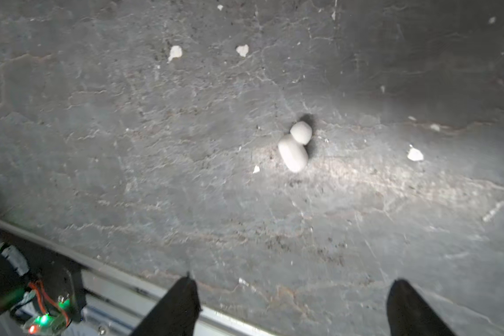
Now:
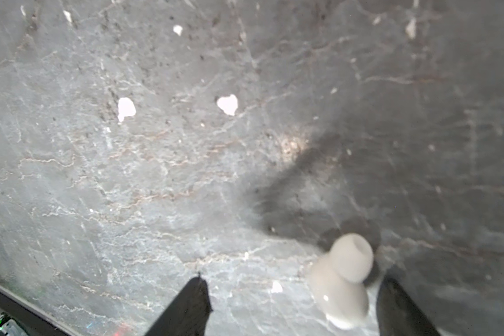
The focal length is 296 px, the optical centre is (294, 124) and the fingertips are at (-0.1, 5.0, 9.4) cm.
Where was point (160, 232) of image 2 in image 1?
[181, 139]
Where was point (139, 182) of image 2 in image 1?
[173, 103]
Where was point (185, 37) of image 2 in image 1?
[223, 11]
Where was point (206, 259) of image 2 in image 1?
[212, 156]
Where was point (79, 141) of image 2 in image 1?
[132, 75]
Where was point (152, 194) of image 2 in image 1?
[181, 111]
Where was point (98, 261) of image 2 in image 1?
[121, 174]
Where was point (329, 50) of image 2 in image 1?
[298, 23]
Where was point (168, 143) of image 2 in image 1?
[200, 74]
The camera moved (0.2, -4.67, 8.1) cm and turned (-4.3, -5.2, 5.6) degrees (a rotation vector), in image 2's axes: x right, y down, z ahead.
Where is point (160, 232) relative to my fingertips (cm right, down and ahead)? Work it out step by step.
Same point in image 1: (181, 139)
Lens distortion: small
Without the rotation = (181, 139) rotated by (4.3, 5.2, -5.6) degrees = (212, 126)
Disparity in y = 126 - 232 = -106 px
Pixels from centre = 126 - 124 = 2 px
Depth = (focal length × move down - pixels from centre × move ahead) / disparity = (296 × (-4.67) - 2 × 8.1) / (-106) = (-1382.32 - 16.2) / (-106) = -1398.52 / (-106) = 13.2 cm
Right of the camera ≈ -5.9 cm
Down from the camera ≈ 4.5 cm
Offset = (right, down, depth) - fingertips = (-5.9, 4.5, 13.2) - (-0.1, 5.0, 9.4) = (-5.8, -0.5, 3.8) cm
Between the fingers? no
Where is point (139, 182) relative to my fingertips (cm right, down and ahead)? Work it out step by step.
Same point in image 1: (173, 103)
Lens distortion: small
Without the rotation = (173, 103) rotated by (4.3, 5.2, -5.6) degrees = (200, 92)
Disparity in y = 92 - 182 = -90 px
Pixels from centre = 92 - 124 = -32 px
Depth = (focal length × move down - pixels from centre × move ahead) / disparity = (296 × (-4.67) - (-32) × 8.1) / (-90) = (-1382.32 - (-259.2)) / (-90) = -1123.12 / (-90) = 12.5 cm
Right of the camera = (x - centre x) × depth / focal length = (139 - 294) × 12.5 / 296 = -6.5 cm
Down from the camera = (y - centre y) × depth / focal length = (182 - 124) × 12.5 / 296 = 2.4 cm
Offset = (right, down, depth) - fingertips = (-6.5, 2.4, 12.5) - (-0.1, 5.0, 9.4) = (-6.4, -2.6, 3.1) cm
Between the fingers? no
